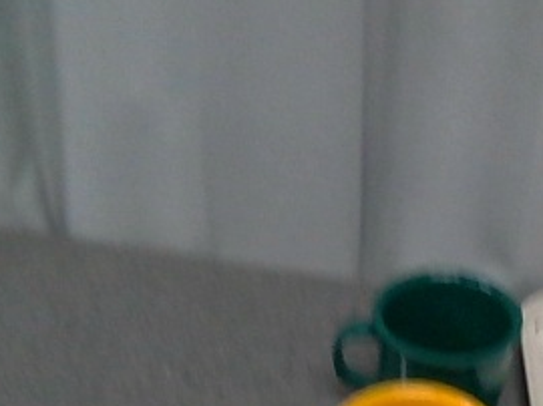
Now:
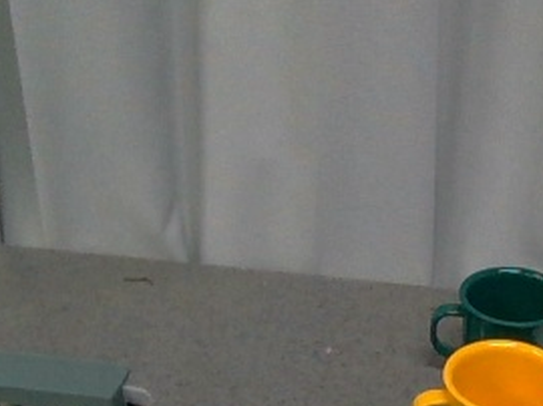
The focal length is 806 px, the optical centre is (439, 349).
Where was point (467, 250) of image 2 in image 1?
[405, 239]
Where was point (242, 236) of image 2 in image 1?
[113, 205]
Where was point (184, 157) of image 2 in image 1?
[33, 98]
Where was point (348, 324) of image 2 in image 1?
[239, 331]
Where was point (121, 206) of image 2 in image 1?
out of view
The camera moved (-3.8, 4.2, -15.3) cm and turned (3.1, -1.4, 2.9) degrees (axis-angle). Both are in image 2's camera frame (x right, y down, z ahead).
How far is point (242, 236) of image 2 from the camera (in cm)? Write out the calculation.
Match in image 1: (113, 205)
Lens distortion: small
Without the rotation = (113, 205) rotated by (-3.1, 1.4, -2.9) degrees = (132, 267)
Shift in x = 132 - 242 = -110 px
Pixels from centre = 132 - 439 = -307 px
Depth = (focal length * move right - pixels from centre * move ahead) / shift = (806 * (-3.8) - (-307) * (-15.3)) / (-110) = (-3062.8 - 4697.1) / (-110) = -7759.9 / (-110) = 70.5 cm
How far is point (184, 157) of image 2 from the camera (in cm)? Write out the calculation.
Match in image 1: (33, 98)
Lens distortion: small
Without the rotation = (33, 98) rotated by (-3.1, 1.4, -2.9) degrees = (52, 167)
Shift in x = 52 - 184 = -132 px
Pixels from centre = 52 - 439 = -387 px
Depth = (focal length * move right - pixels from centre * move ahead) / shift = (806 * (-3.8) - (-387) * (-15.3)) / (-132) = (-3062.8 - 5921.1) / (-132) = -8983.9 / (-132) = 68.1 cm
